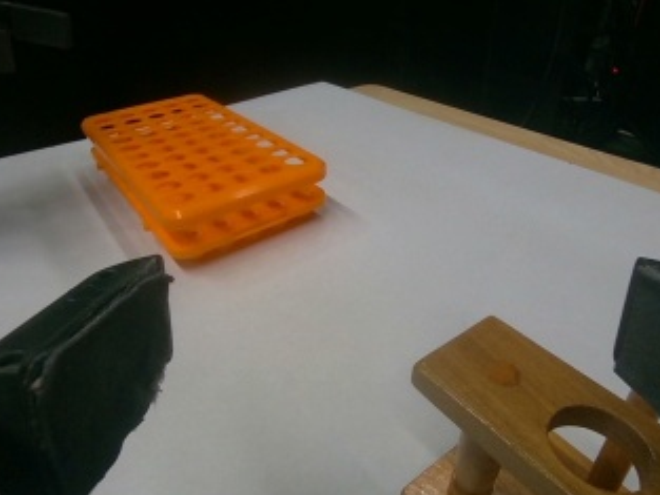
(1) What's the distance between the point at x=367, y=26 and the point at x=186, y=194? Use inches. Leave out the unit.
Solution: 57.4
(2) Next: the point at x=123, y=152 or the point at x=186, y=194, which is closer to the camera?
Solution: point at x=186, y=194
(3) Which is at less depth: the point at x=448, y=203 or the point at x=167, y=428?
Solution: point at x=167, y=428
